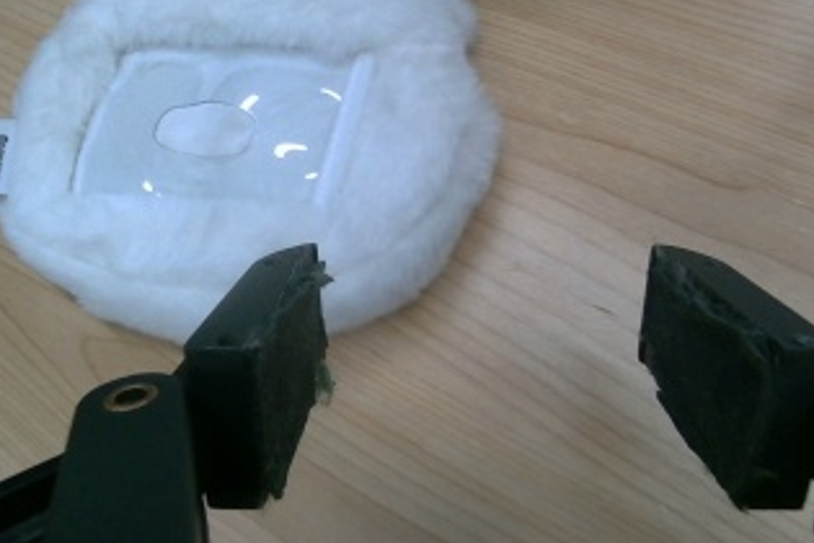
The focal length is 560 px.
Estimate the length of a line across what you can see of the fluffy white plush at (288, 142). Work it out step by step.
Physical size ~ 13.8 cm
Edges: (19, 142), (497, 142)
Apparent size = 497 - 19 = 478 px
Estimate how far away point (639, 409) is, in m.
0.136
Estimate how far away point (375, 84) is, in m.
0.144
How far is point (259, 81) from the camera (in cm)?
15.6
